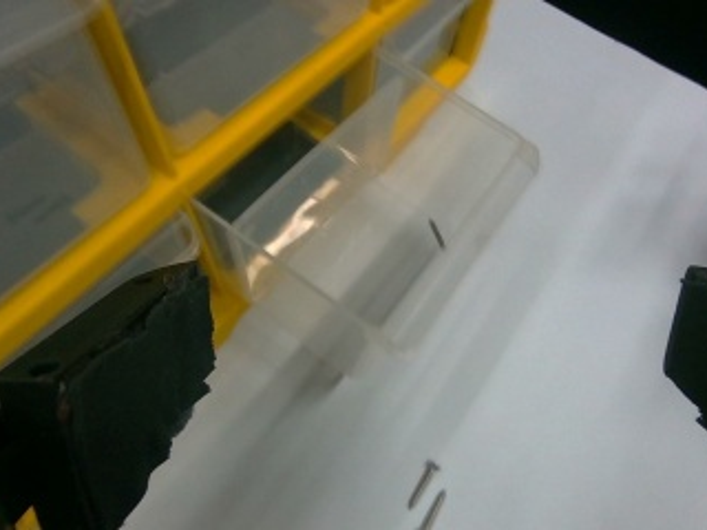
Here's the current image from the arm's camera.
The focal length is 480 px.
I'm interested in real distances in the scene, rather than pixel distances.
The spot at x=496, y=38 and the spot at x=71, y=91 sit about 37 centimeters from each other.
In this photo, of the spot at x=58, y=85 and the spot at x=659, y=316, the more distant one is the spot at x=659, y=316.
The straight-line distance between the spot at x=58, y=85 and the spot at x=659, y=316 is 33 centimeters.
